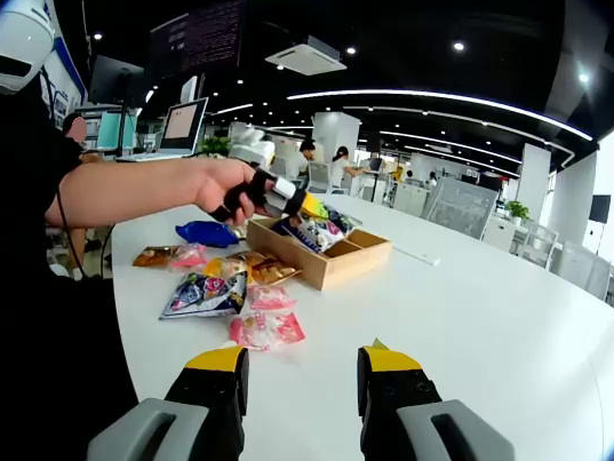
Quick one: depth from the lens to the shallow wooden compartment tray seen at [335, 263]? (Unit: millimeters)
about 332 mm
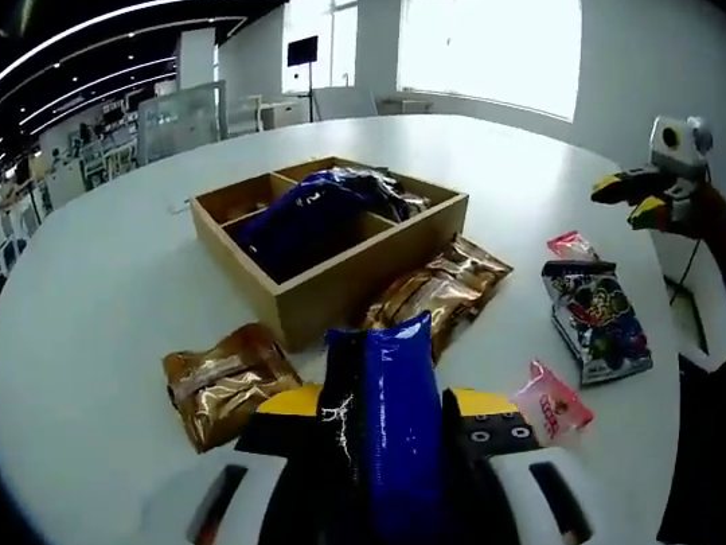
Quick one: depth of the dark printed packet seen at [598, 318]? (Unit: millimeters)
about 149 mm
